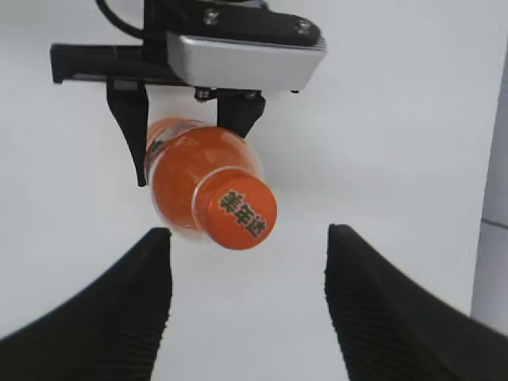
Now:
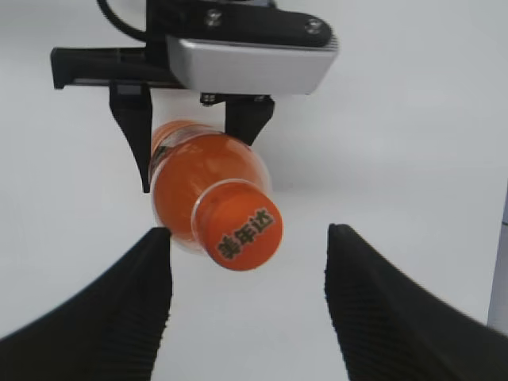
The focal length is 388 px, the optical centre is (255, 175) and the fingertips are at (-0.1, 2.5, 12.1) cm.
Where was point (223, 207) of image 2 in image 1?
[221, 191]
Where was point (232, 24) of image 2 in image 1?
[228, 23]
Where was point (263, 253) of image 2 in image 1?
[259, 233]
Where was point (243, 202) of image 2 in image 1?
[239, 186]
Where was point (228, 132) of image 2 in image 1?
[222, 126]
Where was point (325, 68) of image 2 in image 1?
[313, 66]
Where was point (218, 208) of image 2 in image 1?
[216, 192]
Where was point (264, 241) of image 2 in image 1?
[260, 222]
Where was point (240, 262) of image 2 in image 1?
[238, 241]
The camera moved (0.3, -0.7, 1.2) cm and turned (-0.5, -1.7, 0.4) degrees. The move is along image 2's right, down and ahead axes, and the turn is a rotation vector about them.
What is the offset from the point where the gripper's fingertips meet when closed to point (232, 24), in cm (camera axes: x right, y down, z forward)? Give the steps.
Match in image 1: (228, 23)
Lens distortion: small
Without the rotation = (228, 23) rotated by (0.5, 1.7, -0.4) degrees = (238, 19)
Disparity in x = 238 - 232 = 6 px, too small to triangulate
Depth by eye: about 16.2 cm
Right of the camera = (x - centre x) * depth / focal length = (232 - 255) * 16.2 / 388 = -1.0 cm
Down from the camera = (y - centre y) * depth / focal length = (24 - 175) * 16.2 / 388 = -6.3 cm
From the fingertips = (right, down, depth) - fingertips = (-1.0, -6.3, 16.2) - (-0.1, 2.5, 12.1) = (-0.9, -8.8, 4.1) cm
Is that point where the fingertips would close? no
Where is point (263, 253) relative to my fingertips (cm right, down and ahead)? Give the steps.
Match in image 1: (259, 233)
Lens distortion: small
Without the rotation = (259, 233) rotated by (0.5, 1.7, -0.4) degrees = (271, 230)
Disparity in y = 230 - 253 = -23 px
Pixels from centre = 230 - 175 = 55 px
Depth = (focal length * move down - pixels from centre * move ahead) / disparity = (388 * (-0.7) - 55 * 1.2) / (-23) = (-271.6 - 66) / (-23) = -337.6 / (-23) = 14.7 cm
Right of the camera = (x - centre x) * depth / focal length = (263 - 255) * 14.7 / 388 = 0.3 cm
Down from the camera = (y - centre y) * depth / focal length = (253 - 175) * 14.7 / 388 = 3.0 cm
From the fingertips = (right, down, depth) - fingertips = (0.3, 3.0, 14.7) - (-0.1, 2.5, 12.1) = (0.4, 0.5, 2.6) cm
Is that point where the fingertips would close? no
